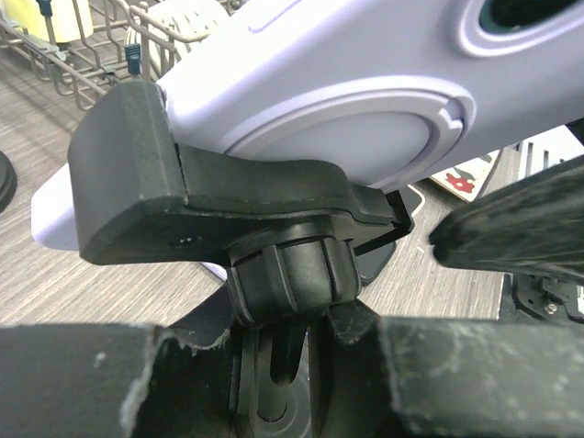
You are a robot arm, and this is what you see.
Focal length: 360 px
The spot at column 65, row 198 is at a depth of 0.07 meters.
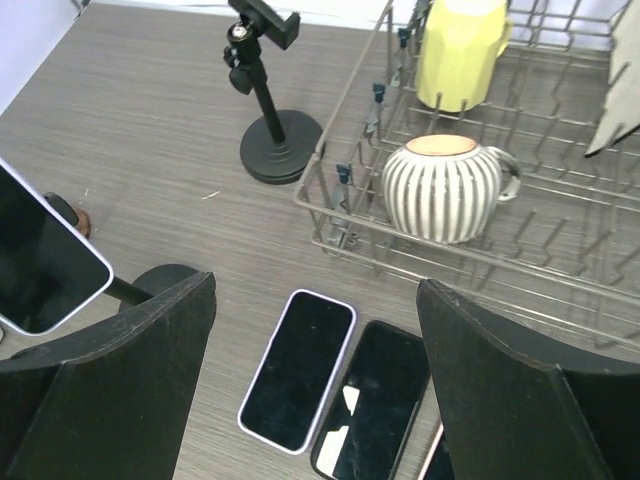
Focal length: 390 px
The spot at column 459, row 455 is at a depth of 0.10 meters.
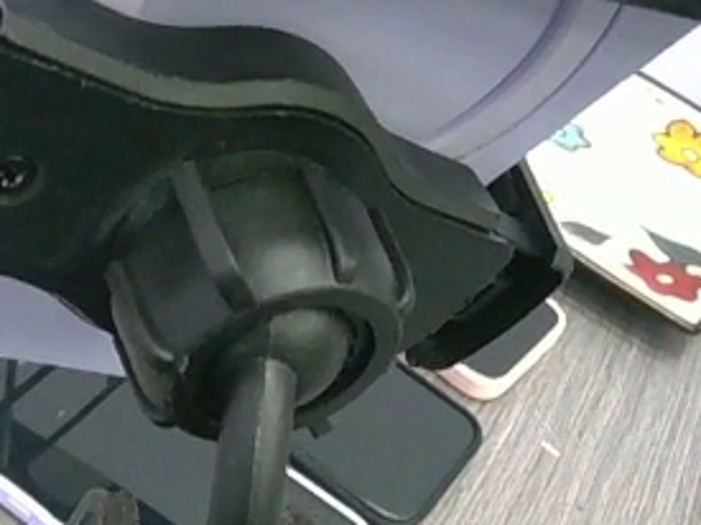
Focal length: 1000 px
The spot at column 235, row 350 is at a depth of 0.10 meters.
